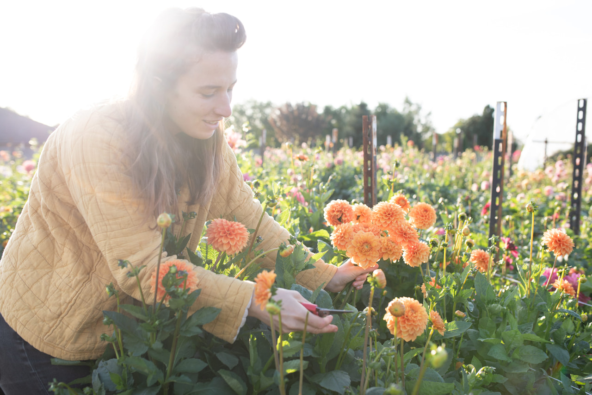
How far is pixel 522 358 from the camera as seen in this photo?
3.96ft

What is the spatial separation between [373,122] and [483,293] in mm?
1096

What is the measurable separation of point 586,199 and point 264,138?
532 centimetres

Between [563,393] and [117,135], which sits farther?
[563,393]

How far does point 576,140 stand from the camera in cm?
303

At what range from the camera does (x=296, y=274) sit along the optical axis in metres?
1.19

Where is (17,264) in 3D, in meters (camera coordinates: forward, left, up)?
(1.14, 0.85, -0.21)

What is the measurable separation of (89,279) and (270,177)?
293 centimetres

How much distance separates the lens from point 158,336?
2.89ft

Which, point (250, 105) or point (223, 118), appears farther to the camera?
point (250, 105)

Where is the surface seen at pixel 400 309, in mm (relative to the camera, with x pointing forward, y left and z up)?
(809, -228, -243)

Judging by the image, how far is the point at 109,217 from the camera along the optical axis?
938 millimetres

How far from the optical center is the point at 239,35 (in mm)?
1067

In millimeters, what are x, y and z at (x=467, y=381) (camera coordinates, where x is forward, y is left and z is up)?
(1044, -482, -516)

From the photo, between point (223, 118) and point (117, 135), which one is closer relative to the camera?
point (117, 135)

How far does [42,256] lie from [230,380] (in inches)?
28.1

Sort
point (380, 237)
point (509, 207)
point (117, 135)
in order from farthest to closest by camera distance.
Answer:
point (509, 207) > point (380, 237) > point (117, 135)

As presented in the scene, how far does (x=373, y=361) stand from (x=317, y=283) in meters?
0.51

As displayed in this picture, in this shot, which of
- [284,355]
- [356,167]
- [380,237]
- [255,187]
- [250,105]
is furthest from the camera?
[250,105]

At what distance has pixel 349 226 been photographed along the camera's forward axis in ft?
3.94

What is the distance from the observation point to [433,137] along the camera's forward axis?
9.80 metres

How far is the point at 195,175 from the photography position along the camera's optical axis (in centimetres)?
124

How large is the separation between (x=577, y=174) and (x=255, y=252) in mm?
3234
